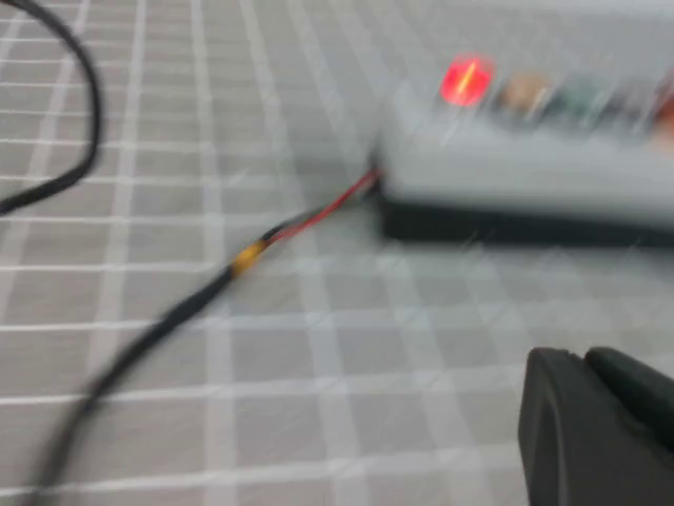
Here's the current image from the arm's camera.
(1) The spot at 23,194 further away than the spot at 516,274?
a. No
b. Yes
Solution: a
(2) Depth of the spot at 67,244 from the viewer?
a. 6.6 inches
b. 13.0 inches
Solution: b
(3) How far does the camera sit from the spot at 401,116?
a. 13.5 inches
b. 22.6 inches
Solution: a
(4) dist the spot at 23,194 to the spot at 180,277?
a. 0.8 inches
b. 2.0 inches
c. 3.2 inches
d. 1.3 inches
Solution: c
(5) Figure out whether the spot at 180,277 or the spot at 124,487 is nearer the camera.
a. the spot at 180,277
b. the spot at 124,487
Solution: b
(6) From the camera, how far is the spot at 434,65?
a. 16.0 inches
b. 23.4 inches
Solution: b
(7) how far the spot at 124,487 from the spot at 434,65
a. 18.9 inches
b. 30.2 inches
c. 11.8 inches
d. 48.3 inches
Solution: a
